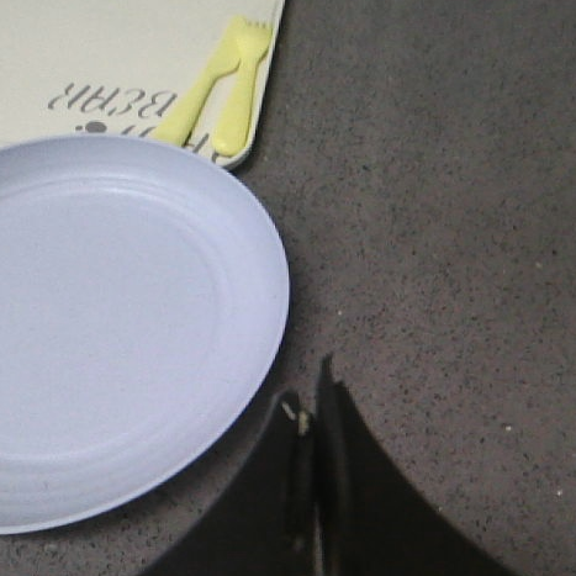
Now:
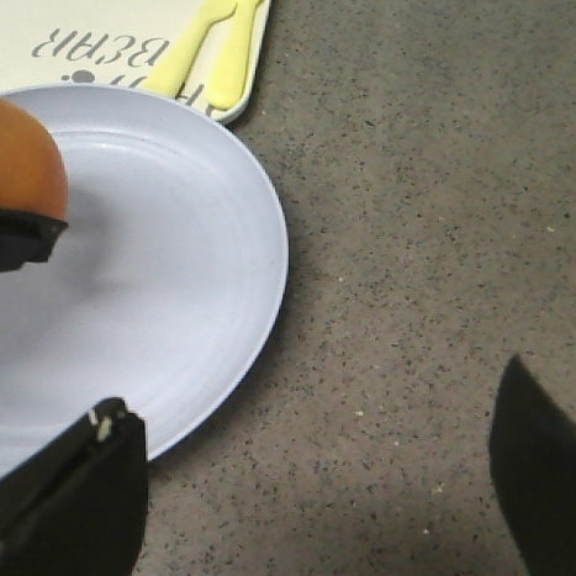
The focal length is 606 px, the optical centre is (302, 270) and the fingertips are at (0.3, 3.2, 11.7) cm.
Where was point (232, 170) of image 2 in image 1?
[236, 212]
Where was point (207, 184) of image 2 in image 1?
[212, 225]
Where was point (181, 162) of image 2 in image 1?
[188, 205]
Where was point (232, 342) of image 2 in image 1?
[236, 373]
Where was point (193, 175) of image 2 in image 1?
[198, 217]
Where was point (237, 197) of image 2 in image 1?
[241, 238]
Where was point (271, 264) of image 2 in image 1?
[274, 299]
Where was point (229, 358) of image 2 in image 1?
[233, 388]
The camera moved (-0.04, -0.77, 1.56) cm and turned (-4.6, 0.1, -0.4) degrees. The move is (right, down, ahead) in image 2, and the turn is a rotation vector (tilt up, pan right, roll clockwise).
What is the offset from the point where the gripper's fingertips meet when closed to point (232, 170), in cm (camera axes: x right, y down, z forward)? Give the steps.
In image 1: (236, 212)
Lens distortion: small
Without the rotation = (236, 212) rotated by (4.6, -0.1, 0.4) degrees = (235, 162)
Shift in y = 162 − 170 = -8 px, too small to triangulate
Estimated depth ≈ 32.0 cm
Right of the camera = (x − centre x) × depth ÷ focal length = (232 − 302) × 32.0 ÷ 606 = -3.7 cm
Down from the camera = (y − centre y) × depth ÷ focal length = (170 − 270) × 32.0 ÷ 606 = -5.3 cm
Offset = (right, down, depth) − fingertips = (-3.7, -5.3, 32.0) − (0.3, 3.2, 11.7) = (-4.0, -8.5, 20.3) cm
Between the fingers? no
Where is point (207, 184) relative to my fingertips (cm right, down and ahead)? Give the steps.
In image 1: (212, 225)
Lens distortion: small
Without the rotation = (212, 225) rotated by (4.6, -0.1, 0.4) degrees = (211, 175)
Shift in y = 175 − 184 = -9 px, too small to triangulate
Estimated depth ≈ 32.7 cm
Right of the camera = (x − centre x) × depth ÷ focal length = (207 − 302) × 32.7 ÷ 606 = -5.1 cm
Down from the camera = (y − centre y) × depth ÷ focal length = (184 − 270) × 32.7 ÷ 606 = -4.6 cm
Offset = (right, down, depth) − fingertips = (-5.1, -4.6, 32.7) − (0.3, 3.2, 11.7) = (-5.4, -7.8, 21.0) cm
Between the fingers? no
